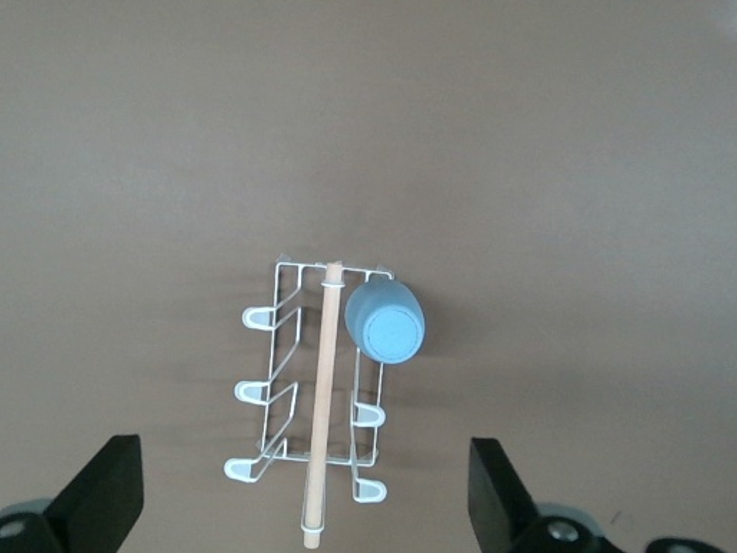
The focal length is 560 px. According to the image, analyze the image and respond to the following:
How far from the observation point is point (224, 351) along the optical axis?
25.48 inches

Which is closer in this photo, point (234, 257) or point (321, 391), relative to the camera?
point (321, 391)

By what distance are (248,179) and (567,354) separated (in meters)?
0.424

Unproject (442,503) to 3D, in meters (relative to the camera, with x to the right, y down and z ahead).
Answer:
(0.087, 0.271, 0.674)

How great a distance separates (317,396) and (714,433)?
1.655 ft

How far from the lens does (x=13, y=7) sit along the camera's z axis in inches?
23.76

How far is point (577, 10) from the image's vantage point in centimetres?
63.5

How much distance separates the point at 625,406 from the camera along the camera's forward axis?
674 millimetres

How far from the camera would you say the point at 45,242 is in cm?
62.7

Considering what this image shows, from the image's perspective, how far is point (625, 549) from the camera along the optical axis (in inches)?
27.11

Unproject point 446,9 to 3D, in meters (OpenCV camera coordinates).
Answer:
(0.089, -0.305, 0.627)

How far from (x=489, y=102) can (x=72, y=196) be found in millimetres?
495

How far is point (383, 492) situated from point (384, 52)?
46.7 centimetres

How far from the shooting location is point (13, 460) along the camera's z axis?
64.4cm

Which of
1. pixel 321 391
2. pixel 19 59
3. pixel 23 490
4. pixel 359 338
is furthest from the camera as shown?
pixel 23 490

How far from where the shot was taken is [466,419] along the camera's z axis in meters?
0.667

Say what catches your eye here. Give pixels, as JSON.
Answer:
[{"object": "cup holder", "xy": [308, 393]}]

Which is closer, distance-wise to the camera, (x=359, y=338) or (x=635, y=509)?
(x=359, y=338)
